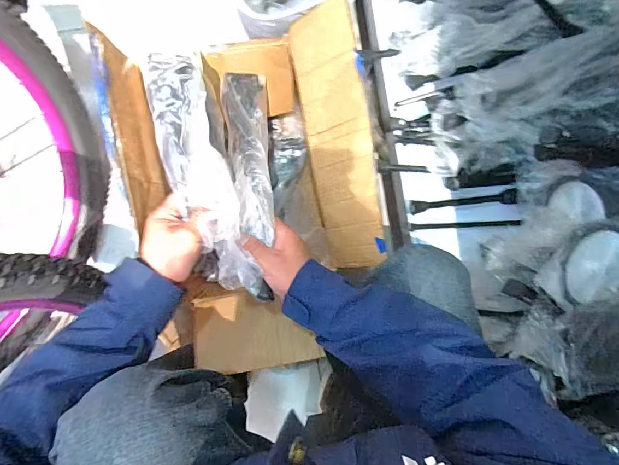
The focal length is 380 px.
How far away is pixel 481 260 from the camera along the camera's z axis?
1.986ft

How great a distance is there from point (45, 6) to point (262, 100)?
46.1 centimetres

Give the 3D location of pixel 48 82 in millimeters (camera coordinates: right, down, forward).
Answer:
(-389, -223, 572)

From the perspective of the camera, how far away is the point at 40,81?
566mm

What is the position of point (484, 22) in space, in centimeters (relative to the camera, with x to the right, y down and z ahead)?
(25.8, -30.9, 54.7)

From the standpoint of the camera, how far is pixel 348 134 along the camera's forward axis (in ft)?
1.806

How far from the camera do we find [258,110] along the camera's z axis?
23.03 inches

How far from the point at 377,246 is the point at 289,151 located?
31.6 centimetres

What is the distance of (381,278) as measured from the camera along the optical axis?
19.79 inches

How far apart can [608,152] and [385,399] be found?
1.625 feet

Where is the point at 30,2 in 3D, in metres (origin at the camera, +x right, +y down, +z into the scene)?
(-0.491, -0.405, 0.677)

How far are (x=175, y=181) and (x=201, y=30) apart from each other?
1.963 ft

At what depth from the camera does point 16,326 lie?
0.662m

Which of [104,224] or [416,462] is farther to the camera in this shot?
[104,224]

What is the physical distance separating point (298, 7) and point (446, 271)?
0.426m

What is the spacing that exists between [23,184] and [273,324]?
23.88 inches

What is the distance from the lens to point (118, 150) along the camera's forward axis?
46.8 centimetres

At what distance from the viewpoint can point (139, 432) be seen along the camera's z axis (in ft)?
0.973

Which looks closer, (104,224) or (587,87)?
(587,87)

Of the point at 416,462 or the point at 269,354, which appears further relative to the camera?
the point at 269,354

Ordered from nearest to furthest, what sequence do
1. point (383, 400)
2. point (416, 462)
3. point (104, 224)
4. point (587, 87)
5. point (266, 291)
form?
1. point (416, 462)
2. point (383, 400)
3. point (266, 291)
4. point (587, 87)
5. point (104, 224)

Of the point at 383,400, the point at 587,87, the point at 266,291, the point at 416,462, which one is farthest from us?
the point at 587,87

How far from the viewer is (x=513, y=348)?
0.572 metres
